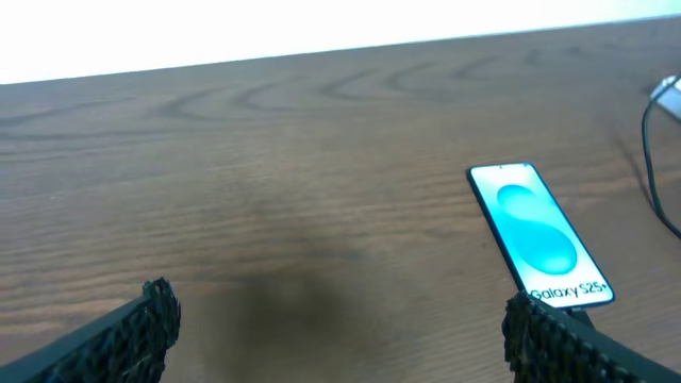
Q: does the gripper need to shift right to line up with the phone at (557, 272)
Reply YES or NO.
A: YES.
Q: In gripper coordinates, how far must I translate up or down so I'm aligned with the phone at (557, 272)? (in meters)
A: Down 0.120 meters.
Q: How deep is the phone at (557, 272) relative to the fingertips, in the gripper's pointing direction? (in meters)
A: Roughly 0.164 meters.
